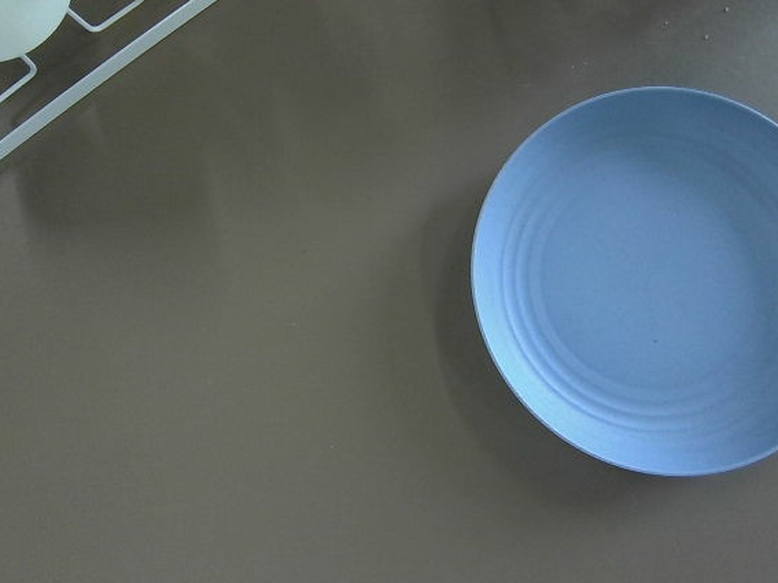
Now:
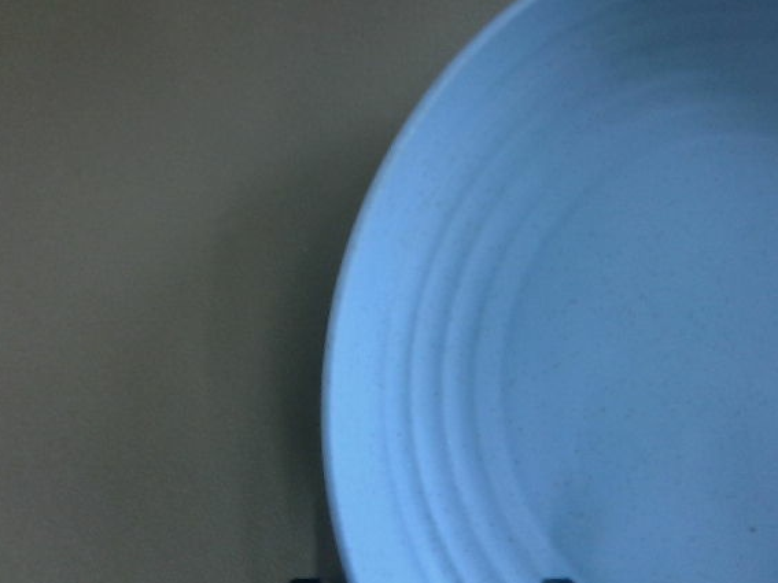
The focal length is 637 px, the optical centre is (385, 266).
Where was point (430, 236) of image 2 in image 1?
[508, 218]
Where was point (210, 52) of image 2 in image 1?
[419, 152]
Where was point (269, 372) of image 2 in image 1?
[445, 276]
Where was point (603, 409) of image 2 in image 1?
[585, 289]
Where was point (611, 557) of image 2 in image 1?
[591, 351]
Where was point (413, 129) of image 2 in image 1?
[501, 177]
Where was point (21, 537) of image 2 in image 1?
[353, 338]
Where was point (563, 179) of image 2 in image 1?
[563, 195]
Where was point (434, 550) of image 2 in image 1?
[514, 339]
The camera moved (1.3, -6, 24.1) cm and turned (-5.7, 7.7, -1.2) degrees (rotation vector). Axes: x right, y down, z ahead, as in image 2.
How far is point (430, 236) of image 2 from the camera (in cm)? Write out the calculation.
Same point in image 1: (508, 218)
Lens distortion: small
With the camera's turn undone = (508, 218) rotated by (5.7, -7.7, 1.2) degrees = (423, 157)
Disparity in y = 157 − 236 = -79 px
Pixels from centre = 157 − 266 = -109 px
Depth = (focal length × move down − pixels from centre × move ahead) ÷ disparity = (637 × (-6) − (-109) × 24.1) ÷ (-79) = (-3822 − (-2626.9)) ÷ (-79) = -1195.1 ÷ (-79) = 15.1 cm
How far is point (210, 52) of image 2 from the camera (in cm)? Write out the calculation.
Same point in image 1: (419, 152)
Lens distortion: small
With the camera's turn undone = (419, 152) rotated by (5.7, -7.7, 1.2) degrees = (336, 85)
Disparity in x = 336 − 210 = 126 px
Pixels from centre = 336 − 385 = -49 px
Depth = (focal length × move right − pixels from centre × move ahead) ÷ disparity = (637 × 1.3 − (-49) × 24.1) ÷ 126 = (828.1 − (-1180.9)) ÷ 126 = 2009 ÷ 126 = 15.9 cm
